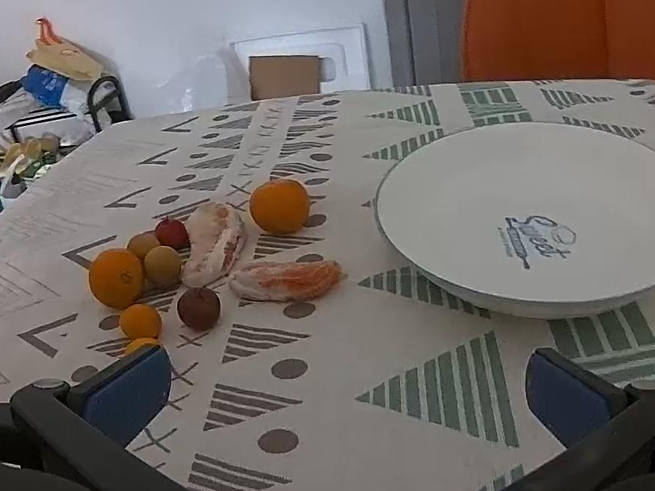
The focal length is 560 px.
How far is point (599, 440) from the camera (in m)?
0.07
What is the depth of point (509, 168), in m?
0.39
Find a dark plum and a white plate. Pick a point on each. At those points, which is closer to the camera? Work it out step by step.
Dark plum: pixel (197, 307), depth: about 31.2 cm
White plate: pixel (542, 214), depth: about 35.8 cm
Comparison: 31.2 < 35.8
Answer: dark plum
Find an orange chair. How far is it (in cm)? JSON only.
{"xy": [606, 5], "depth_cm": 75.9}
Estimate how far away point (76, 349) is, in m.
0.31
